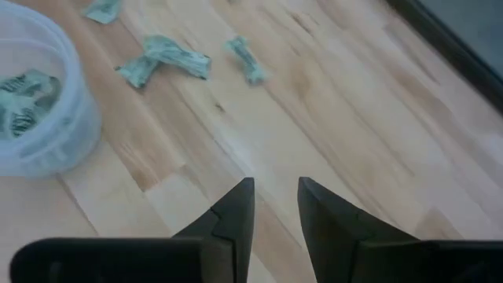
Question: Specify the displacement of the fingertips to the cup at (35, 110), resolved along the gripper's left-right, up-down and forward-back axes. Give it in m. Leave out the unit. Use signs: + is left and up and forward.
Answer: 0.173, 0.013, 0.090

